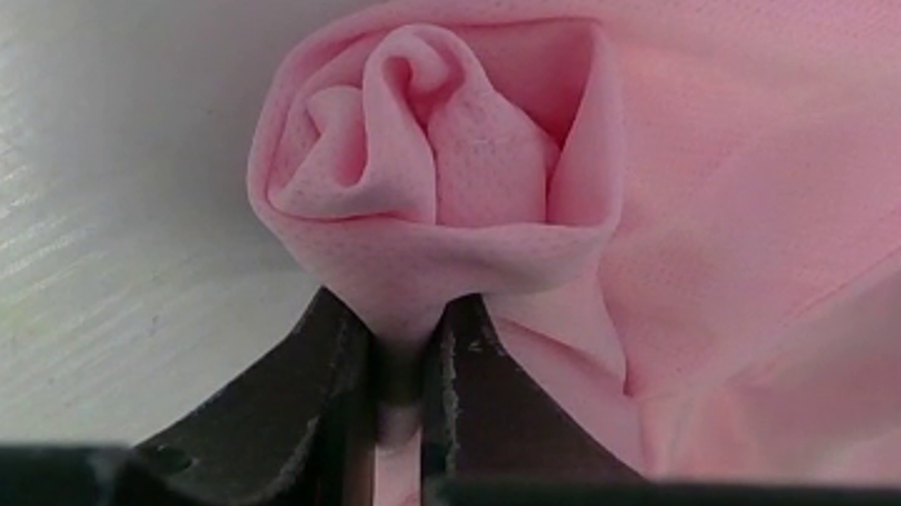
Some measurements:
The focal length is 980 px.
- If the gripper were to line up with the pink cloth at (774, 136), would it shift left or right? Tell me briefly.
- Confirmed: right.
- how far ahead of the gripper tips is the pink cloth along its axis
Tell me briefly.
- 2.8 centimetres forward.
